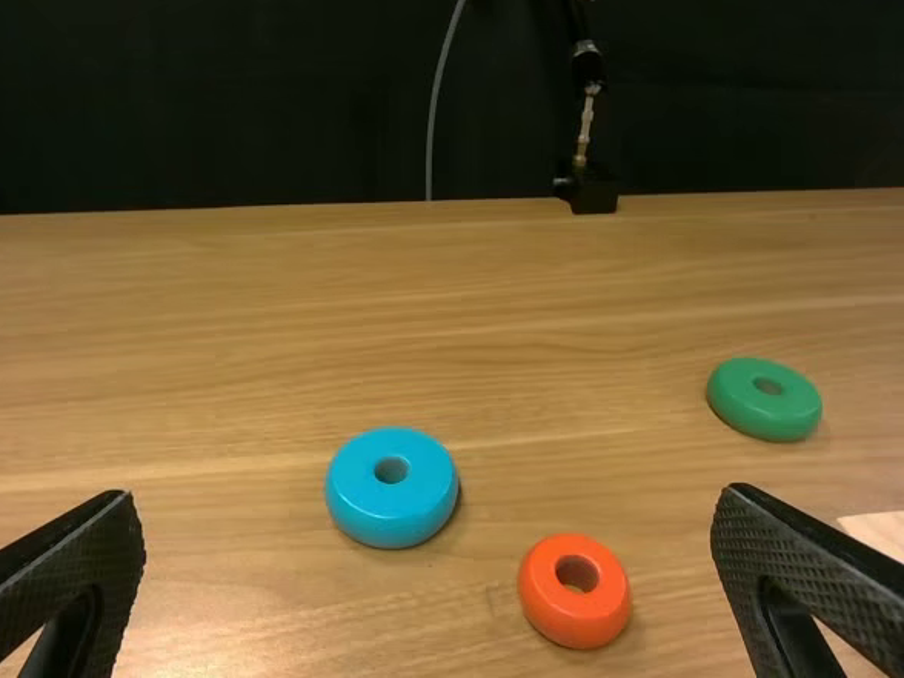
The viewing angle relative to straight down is 56 degrees.
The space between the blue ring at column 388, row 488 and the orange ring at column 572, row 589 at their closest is 0.039 metres.
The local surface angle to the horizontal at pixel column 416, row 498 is 2 degrees.
